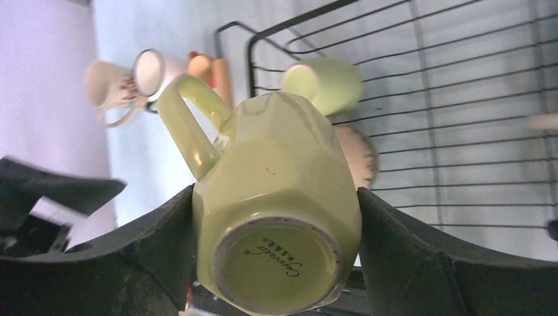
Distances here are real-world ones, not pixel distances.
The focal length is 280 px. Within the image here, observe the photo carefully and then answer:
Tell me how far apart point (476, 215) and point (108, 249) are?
0.43 m

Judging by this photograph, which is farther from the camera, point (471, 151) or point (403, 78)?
point (403, 78)

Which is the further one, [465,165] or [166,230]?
[465,165]

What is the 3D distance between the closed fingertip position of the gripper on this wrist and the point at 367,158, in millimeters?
222

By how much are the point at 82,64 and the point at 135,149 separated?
0.34m

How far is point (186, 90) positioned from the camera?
0.488 feet

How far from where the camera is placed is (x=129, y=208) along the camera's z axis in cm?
76.6

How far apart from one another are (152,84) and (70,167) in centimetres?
43.6

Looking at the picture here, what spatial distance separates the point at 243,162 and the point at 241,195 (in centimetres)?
1.6

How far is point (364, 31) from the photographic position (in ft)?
1.41

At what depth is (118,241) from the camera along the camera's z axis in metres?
0.08

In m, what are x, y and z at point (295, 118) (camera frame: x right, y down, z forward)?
(0.007, -0.019, 0.135)

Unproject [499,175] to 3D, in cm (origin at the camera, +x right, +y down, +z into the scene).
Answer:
(27.2, 2.2, 35.0)

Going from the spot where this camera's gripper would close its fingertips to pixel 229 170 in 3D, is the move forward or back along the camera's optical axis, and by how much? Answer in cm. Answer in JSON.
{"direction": "back", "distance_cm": 4.5}

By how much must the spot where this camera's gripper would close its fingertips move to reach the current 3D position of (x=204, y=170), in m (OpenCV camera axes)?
(-0.030, -0.012, -0.034)

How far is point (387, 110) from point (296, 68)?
0.539ft

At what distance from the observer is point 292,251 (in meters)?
0.10

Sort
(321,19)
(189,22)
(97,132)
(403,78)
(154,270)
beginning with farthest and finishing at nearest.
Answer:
(97,132) → (189,22) → (321,19) → (403,78) → (154,270)

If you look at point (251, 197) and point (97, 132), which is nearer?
point (251, 197)

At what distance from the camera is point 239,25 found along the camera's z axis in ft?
1.77

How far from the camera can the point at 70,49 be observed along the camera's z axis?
795mm

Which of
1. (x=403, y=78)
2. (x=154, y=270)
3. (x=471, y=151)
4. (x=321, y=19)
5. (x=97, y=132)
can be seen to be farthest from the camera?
(x=97, y=132)

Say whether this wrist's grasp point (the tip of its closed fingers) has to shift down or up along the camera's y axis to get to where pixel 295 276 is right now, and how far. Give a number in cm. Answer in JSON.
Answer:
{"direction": "down", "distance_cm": 2.6}

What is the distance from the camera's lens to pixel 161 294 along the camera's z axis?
0.292 ft

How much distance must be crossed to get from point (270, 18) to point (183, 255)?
1.610 ft

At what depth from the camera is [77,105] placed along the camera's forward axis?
804 millimetres

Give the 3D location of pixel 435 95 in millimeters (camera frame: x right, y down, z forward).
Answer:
(212, -86, 388)
